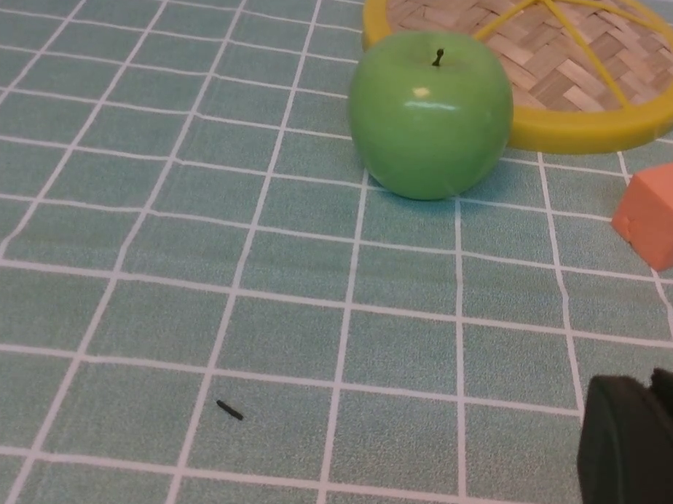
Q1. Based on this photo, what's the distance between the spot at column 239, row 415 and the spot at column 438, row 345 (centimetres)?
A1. ~8.3 centimetres

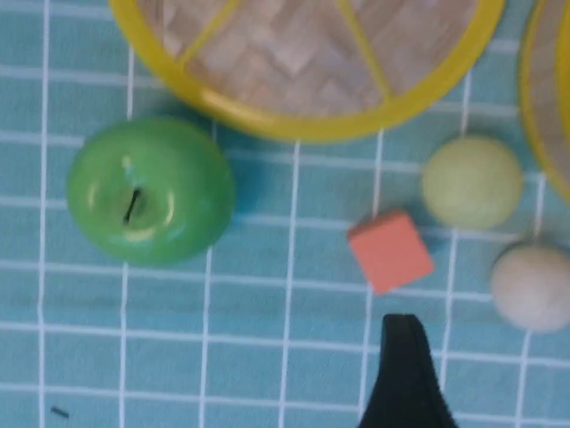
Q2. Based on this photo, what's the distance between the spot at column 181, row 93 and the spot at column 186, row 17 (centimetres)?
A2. ~3.8 centimetres

